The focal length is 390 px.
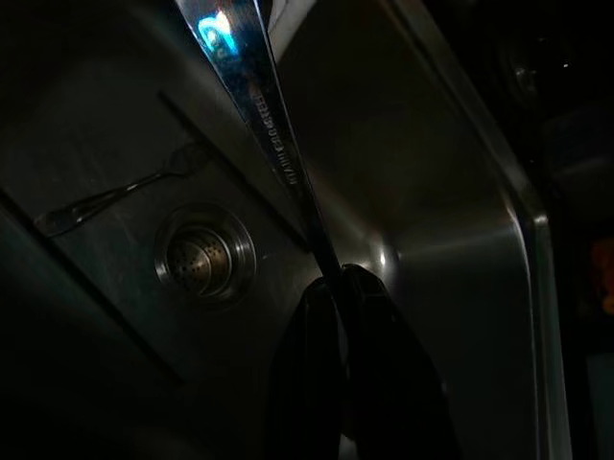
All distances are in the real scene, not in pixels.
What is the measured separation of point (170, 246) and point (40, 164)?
127 millimetres

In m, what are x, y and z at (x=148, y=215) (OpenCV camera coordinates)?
(-0.150, -0.009, 0.369)

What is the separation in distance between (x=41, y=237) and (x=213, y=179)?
0.569 feet

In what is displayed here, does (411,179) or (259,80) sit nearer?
(259,80)

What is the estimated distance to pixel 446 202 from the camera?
0.42m

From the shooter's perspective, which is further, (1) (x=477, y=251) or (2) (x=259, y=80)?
(1) (x=477, y=251)

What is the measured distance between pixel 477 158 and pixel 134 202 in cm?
32.8

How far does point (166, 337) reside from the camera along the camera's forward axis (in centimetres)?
35.0

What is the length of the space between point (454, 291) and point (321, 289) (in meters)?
0.36

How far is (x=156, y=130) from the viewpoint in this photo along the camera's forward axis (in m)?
0.39

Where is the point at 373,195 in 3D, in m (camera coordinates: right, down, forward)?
(0.077, -0.033, 0.442)

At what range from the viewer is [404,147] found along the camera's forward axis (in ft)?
1.26

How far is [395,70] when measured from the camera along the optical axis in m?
0.33

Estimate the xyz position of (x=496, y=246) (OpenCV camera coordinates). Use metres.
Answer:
(0.201, 0.024, 0.410)

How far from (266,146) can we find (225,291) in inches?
13.82

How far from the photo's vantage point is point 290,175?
8.3 cm

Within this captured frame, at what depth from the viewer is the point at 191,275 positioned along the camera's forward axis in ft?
1.28

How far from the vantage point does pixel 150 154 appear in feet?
1.25

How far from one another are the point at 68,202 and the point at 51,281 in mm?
65

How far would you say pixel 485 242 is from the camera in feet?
1.37

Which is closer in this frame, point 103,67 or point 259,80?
point 259,80
